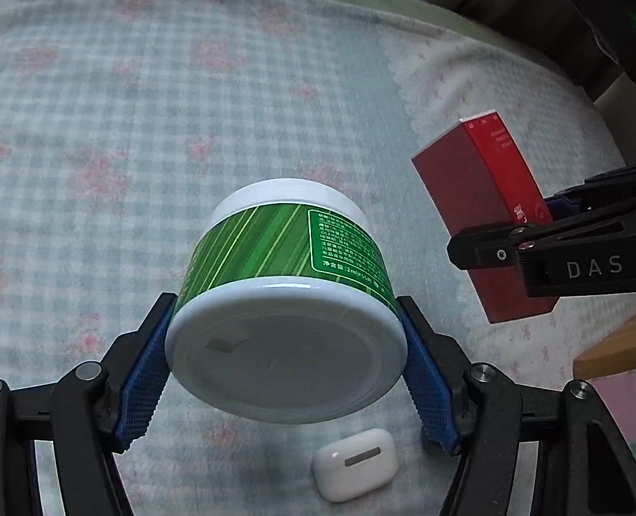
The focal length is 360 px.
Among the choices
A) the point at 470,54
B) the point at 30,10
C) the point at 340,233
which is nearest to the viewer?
the point at 340,233

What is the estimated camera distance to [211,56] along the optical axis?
0.291 metres

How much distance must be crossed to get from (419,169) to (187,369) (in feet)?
0.467

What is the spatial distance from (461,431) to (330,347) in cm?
4.2

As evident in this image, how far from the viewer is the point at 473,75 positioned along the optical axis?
0.423 metres

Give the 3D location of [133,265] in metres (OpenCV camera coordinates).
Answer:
(-0.121, 0.008, 0.219)

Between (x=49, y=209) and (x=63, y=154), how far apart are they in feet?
0.151

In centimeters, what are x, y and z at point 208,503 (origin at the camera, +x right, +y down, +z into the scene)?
(-6.5, 16.2, 18.9)

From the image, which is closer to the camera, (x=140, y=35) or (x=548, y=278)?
(x=548, y=278)

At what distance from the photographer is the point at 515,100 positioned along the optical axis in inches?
17.60

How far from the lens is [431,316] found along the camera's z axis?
0.287 m

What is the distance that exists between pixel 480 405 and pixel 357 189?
244mm

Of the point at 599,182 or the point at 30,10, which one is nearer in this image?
the point at 599,182

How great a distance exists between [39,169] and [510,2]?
784mm

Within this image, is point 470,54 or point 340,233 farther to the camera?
point 470,54

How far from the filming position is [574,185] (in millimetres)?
433

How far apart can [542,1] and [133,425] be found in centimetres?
87.6

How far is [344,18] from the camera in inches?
14.38

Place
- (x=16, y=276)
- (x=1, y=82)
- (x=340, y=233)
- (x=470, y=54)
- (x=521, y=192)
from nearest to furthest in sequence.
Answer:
(x=340, y=233), (x=521, y=192), (x=16, y=276), (x=1, y=82), (x=470, y=54)

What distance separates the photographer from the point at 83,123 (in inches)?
9.07

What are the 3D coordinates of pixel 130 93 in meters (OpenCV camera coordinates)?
(-0.156, -0.134, 0.252)

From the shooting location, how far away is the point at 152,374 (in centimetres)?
8.6

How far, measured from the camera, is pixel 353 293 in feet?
0.282
